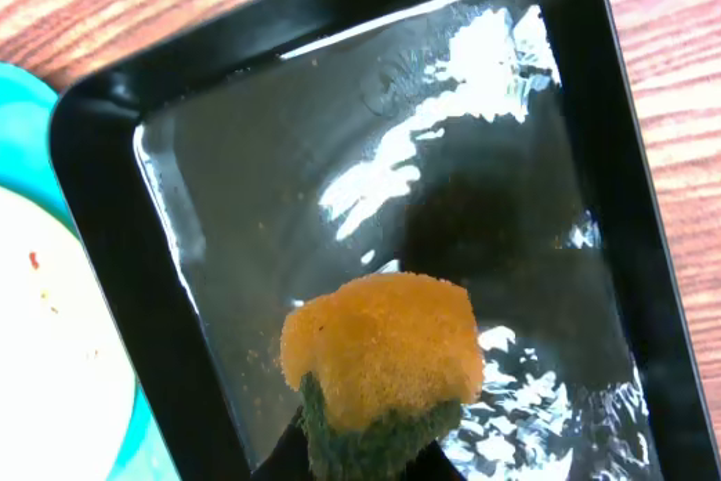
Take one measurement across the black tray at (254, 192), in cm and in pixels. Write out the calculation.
Real size ≈ 19.9 cm
Opposite edges: (80, 231), (660, 231)
Apparent size = 660 - 80 = 580 px
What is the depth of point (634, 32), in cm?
15.6
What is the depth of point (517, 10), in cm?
15.9
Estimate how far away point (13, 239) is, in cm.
21.7
